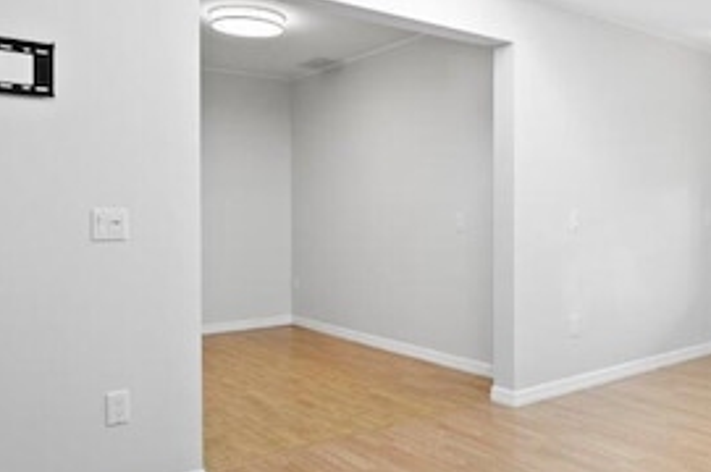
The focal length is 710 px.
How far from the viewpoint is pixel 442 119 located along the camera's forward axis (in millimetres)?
5501

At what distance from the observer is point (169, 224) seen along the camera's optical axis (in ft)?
10.3

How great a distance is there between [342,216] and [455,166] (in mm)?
1675

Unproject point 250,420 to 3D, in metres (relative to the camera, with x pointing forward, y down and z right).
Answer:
(4.22, 1.04, -0.55)

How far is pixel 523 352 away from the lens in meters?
4.26

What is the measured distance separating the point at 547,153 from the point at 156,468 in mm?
2744

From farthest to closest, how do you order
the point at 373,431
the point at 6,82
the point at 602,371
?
the point at 602,371, the point at 373,431, the point at 6,82

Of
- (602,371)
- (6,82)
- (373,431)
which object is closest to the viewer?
(6,82)

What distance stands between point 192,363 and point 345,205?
12.0 ft

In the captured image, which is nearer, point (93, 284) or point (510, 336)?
point (93, 284)

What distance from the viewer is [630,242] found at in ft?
15.8

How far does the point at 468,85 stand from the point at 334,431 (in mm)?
2712

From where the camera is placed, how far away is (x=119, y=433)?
306 centimetres

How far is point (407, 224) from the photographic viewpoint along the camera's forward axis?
591cm

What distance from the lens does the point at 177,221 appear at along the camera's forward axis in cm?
316

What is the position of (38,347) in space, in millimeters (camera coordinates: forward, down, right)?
(2883, 406, -1132)

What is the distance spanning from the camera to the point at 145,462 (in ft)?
10.2

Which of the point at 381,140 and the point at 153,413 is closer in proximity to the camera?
the point at 153,413

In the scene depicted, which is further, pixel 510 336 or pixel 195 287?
pixel 510 336

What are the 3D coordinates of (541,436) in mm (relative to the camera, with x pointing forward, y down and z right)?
(3692, 1066, 1010)

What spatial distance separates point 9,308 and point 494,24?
279cm

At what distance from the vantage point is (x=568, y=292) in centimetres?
447

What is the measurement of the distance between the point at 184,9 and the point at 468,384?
3.03 m
